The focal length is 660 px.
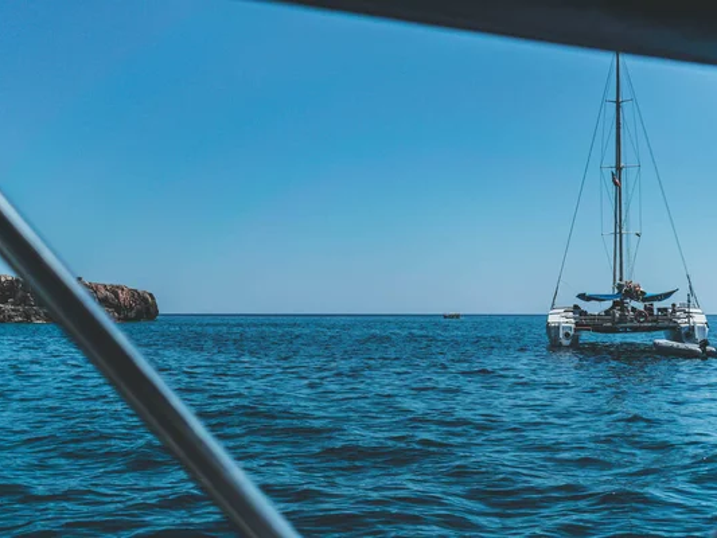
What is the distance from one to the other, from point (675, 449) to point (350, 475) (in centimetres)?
575

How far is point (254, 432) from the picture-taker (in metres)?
12.6

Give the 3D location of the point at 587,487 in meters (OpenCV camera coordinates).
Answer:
(2.90, 2.77, 8.28)

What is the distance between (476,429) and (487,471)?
3.54m

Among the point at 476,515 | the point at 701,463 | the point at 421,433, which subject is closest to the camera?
the point at 476,515

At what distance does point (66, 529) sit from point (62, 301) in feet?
24.7

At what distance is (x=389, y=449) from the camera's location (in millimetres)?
10642

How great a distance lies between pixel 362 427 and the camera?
42.3ft

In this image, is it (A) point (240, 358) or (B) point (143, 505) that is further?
(A) point (240, 358)

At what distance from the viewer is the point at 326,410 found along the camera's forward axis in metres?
15.3

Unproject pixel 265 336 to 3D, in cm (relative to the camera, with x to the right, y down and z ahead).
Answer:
(-1013, 743, 7191)

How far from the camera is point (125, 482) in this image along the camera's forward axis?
29.2 feet

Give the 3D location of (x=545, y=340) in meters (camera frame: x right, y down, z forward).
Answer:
(16.76, 6.45, 58.56)

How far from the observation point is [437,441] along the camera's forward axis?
11394 mm

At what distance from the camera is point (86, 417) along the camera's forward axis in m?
14.8

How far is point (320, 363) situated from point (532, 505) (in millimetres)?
24623

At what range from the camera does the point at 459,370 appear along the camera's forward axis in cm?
2742

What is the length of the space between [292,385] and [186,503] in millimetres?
13682

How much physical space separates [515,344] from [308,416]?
3949 cm

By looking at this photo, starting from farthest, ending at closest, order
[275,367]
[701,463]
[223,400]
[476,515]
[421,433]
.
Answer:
[275,367]
[223,400]
[421,433]
[701,463]
[476,515]

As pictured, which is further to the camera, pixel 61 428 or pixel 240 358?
pixel 240 358

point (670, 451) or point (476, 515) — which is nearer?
point (476, 515)

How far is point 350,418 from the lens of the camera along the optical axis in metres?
14.0
